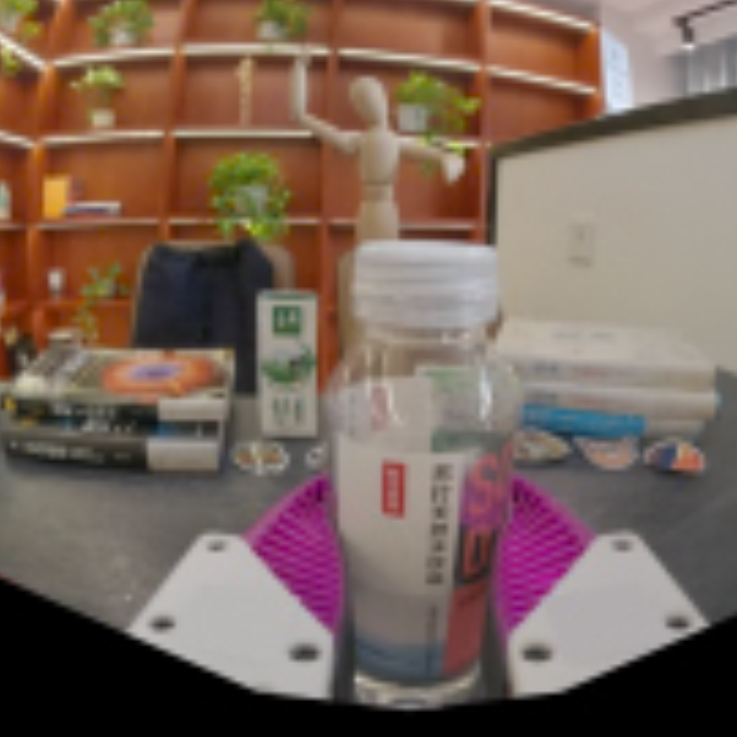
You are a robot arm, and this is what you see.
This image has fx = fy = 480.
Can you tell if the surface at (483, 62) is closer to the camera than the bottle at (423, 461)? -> no
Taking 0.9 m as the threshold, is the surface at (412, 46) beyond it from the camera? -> yes
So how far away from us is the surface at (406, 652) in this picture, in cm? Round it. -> approx. 12 cm
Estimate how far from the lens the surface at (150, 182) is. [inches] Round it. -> approx. 85 in
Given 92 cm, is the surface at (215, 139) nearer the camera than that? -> no
